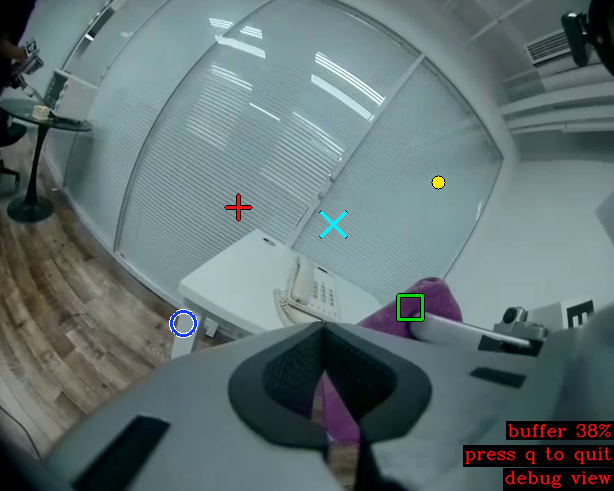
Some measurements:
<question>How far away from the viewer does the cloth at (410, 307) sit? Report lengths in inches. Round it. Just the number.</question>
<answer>5</answer>
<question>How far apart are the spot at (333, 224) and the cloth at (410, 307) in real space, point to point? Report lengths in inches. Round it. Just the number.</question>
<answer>30</answer>
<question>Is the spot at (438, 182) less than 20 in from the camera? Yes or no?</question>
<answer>no</answer>
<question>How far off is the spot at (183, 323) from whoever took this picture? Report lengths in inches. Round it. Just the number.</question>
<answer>12</answer>
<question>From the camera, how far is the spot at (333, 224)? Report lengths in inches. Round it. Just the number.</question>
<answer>35</answer>
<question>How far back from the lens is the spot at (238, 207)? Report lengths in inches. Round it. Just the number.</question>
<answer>33</answer>
